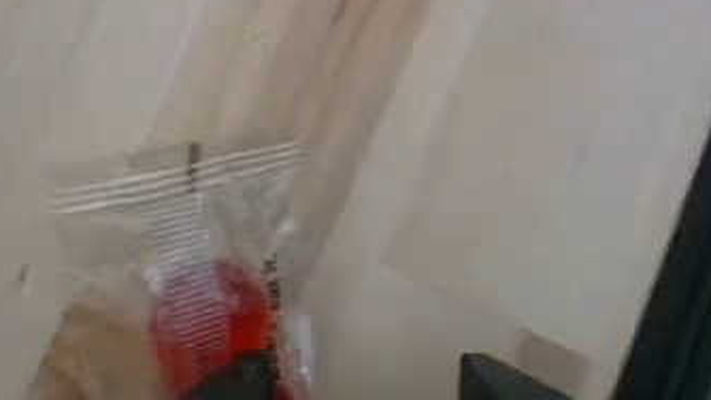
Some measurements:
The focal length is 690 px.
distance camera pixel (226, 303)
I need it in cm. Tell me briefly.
Pixel (226, 303) appears at a camera distance of 10.1 cm.
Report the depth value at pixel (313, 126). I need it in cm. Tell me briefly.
The distance between the lens and pixel (313, 126) is 11.2 cm.
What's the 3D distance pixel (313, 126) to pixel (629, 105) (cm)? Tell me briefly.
Pixel (313, 126) and pixel (629, 105) sit about 5.9 cm from each other.
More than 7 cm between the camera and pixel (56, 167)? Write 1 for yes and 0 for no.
1
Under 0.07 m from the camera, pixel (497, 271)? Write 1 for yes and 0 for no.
0
